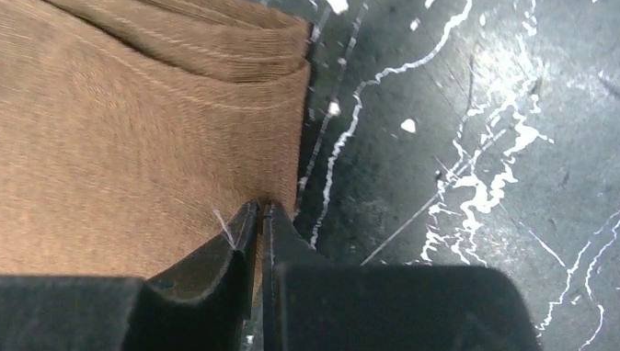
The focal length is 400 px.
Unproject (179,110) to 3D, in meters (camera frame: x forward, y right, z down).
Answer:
(0.152, -0.051, -0.025)

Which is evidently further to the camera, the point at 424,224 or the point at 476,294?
the point at 424,224

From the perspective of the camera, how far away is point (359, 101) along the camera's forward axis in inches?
5.61

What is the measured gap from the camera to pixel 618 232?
139 millimetres

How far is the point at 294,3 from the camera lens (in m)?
0.14

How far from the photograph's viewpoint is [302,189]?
0.16 metres

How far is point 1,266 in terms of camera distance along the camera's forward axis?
7.79 inches

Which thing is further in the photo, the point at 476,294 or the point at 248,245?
the point at 248,245

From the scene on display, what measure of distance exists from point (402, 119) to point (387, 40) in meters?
0.03

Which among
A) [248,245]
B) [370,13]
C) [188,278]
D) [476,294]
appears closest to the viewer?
[476,294]

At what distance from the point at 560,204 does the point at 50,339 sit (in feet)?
0.50

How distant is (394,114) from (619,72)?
0.07m

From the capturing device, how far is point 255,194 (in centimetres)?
15.8

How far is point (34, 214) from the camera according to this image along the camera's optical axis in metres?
0.18

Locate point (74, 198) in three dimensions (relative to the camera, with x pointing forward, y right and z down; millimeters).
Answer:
(176, -109, 11)

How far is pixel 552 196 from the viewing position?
0.14 meters

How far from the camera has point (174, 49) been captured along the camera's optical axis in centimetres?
14.5

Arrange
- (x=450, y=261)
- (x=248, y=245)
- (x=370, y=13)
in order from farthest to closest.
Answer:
(x=450, y=261) > (x=370, y=13) > (x=248, y=245)

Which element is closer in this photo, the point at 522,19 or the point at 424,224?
the point at 522,19

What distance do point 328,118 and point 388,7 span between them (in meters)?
0.04

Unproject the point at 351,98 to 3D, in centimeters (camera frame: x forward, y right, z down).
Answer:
(14.3, 1.5, -2.7)

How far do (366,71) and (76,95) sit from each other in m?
0.12

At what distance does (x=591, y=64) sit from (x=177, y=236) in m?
0.16
